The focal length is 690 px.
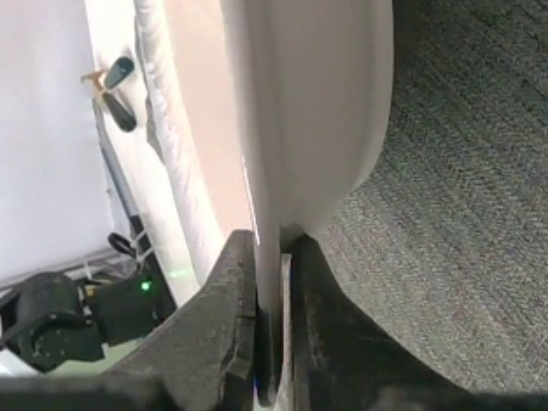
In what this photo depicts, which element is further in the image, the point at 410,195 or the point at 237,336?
the point at 410,195

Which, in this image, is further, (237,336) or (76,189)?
(76,189)

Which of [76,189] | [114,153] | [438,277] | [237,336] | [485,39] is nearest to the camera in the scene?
[237,336]

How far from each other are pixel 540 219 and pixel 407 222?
0.057 meters

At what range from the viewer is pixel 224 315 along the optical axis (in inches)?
3.88

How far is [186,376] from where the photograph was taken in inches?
3.02

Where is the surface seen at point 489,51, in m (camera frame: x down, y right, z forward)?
(-0.033, 0.047, 0.145)

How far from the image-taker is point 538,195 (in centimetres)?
14.3

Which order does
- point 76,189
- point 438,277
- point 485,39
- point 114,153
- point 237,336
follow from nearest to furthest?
point 237,336 → point 485,39 → point 438,277 → point 114,153 → point 76,189

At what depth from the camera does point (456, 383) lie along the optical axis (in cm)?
7.4

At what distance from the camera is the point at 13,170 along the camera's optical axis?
3.007 feet

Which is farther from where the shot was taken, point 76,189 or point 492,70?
point 76,189

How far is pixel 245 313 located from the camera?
0.104 m

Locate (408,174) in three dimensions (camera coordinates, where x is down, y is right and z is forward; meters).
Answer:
(-0.009, 0.038, 0.191)

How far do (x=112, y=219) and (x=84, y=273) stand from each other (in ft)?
0.338

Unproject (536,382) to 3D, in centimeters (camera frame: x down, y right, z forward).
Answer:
(4.1, 6.1, 15.9)

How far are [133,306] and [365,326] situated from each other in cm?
60.9

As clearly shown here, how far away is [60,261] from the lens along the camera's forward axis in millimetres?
1064

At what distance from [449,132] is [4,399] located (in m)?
0.147

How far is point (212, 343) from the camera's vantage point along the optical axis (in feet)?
0.291

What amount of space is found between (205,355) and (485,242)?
0.101 meters

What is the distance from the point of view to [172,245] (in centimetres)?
58.9

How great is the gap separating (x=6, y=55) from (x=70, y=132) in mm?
143
